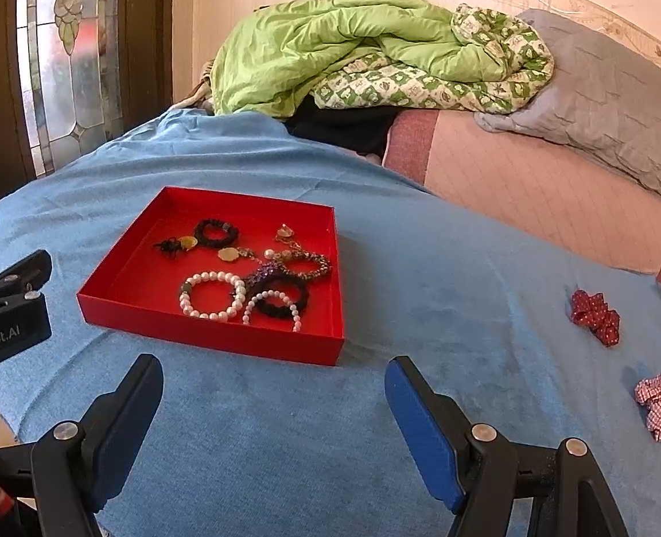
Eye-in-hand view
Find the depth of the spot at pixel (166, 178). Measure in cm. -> Measured from the camera, the spot at pixel (166, 178) is 50.4 cm away.
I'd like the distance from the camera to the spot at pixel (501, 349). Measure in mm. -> The spot at pixel (501, 349) sits 348 mm from the camera.
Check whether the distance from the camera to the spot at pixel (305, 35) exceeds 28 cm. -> Yes
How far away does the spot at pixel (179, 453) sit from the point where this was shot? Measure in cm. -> In camera coordinates, the spot at pixel (179, 453) has a depth of 20.1 cm.
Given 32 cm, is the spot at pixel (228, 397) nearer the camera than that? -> Yes
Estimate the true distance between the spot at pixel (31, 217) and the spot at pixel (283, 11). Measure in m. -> Measured in 3D, the distance from the spot at pixel (31, 217) to the spot at pixel (283, 11) is 0.775 m.
